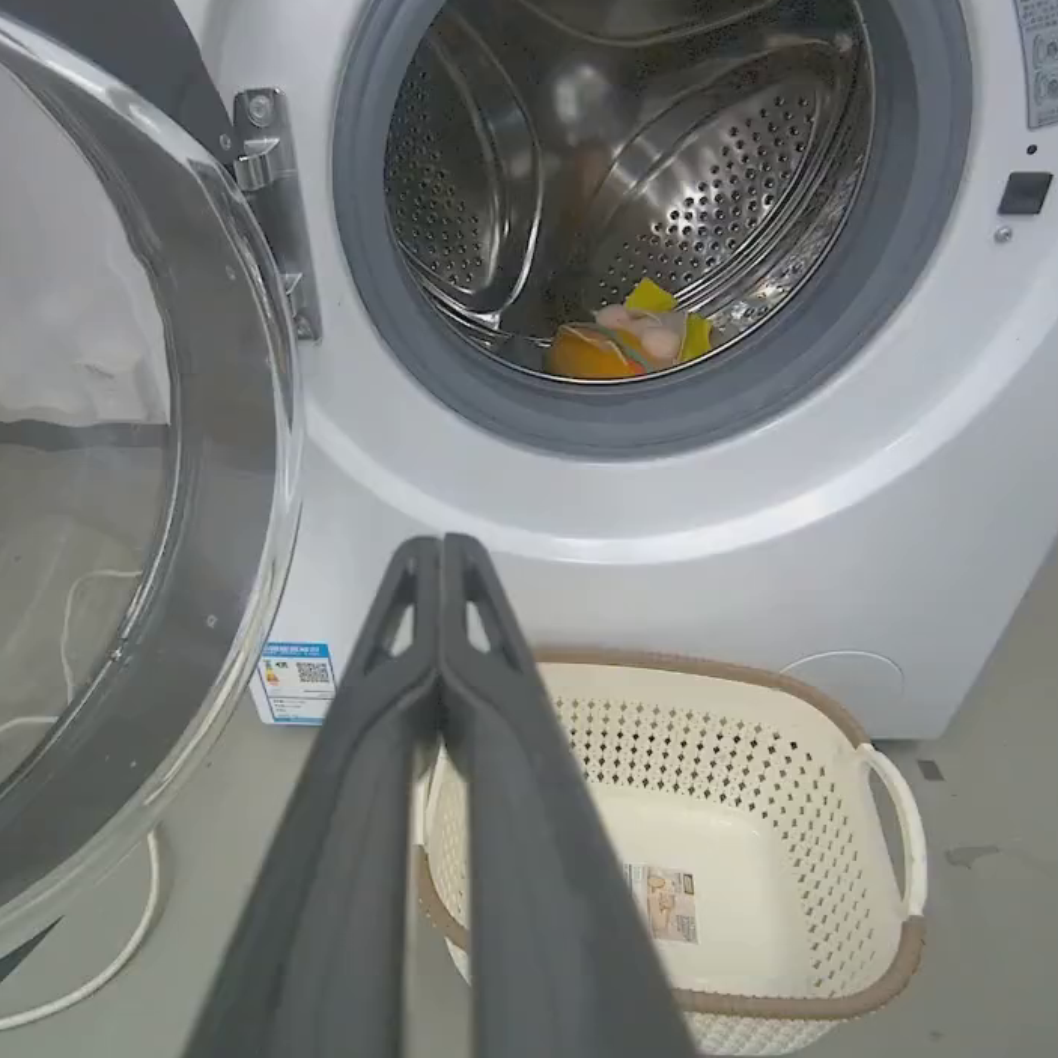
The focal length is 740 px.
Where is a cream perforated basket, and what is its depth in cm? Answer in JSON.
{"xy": [846, 831], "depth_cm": 49.7}
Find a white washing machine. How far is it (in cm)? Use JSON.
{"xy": [769, 485], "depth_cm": 50.6}
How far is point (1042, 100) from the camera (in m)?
0.358
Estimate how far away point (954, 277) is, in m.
0.415
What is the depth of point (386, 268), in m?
0.438
